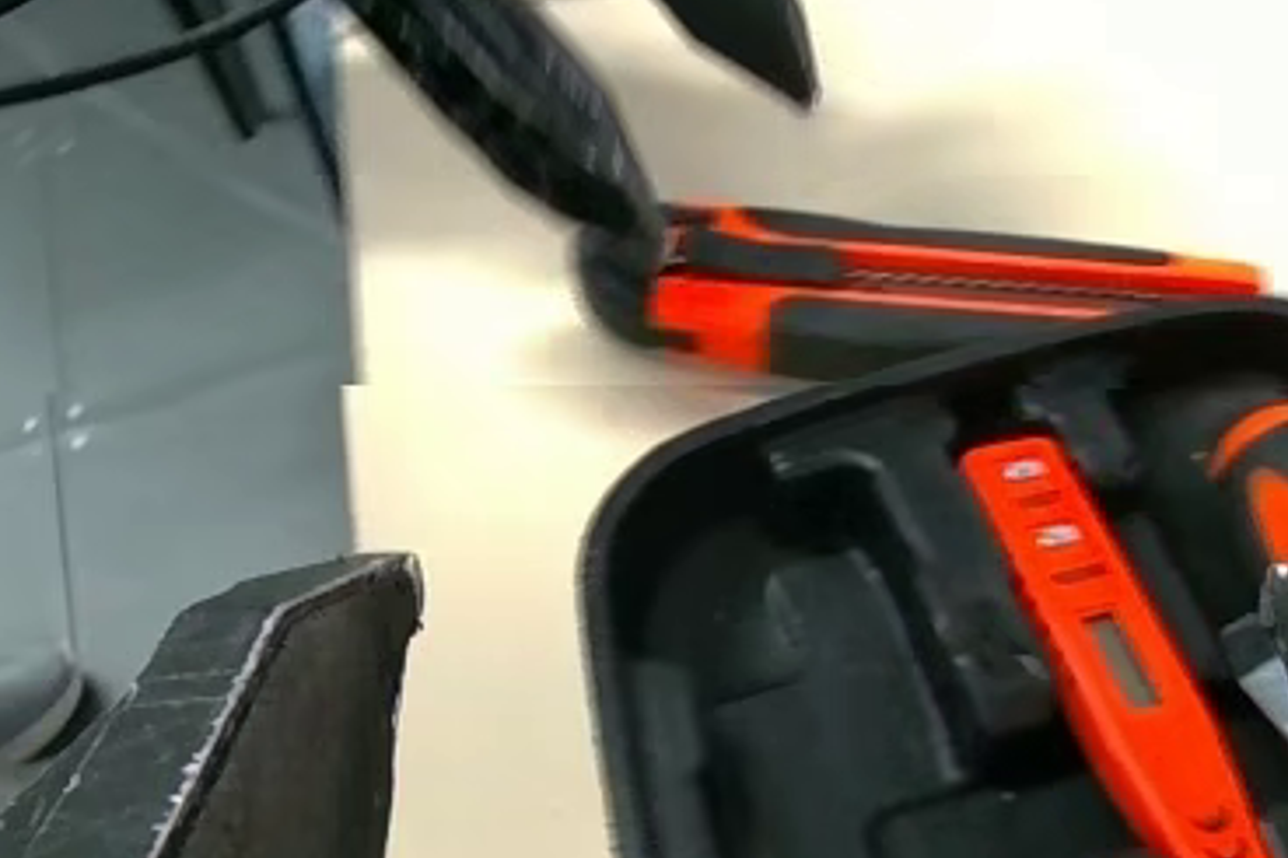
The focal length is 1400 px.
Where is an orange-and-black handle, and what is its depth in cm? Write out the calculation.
Pixel: (1139, 709)
Edge pixels: (1087, 756), (1203, 698)
Span in pixels = sqrt((1203 - 1087)**2 + (756 - 698)**2) = 130 px
Physical span ~ 1.9 cm
Distance from the camera = focal length * physical span / span in pixels = 1400 * 1.9 / 130 = 20.5 cm
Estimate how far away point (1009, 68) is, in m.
0.326
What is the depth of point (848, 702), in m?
0.219
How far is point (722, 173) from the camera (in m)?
0.306
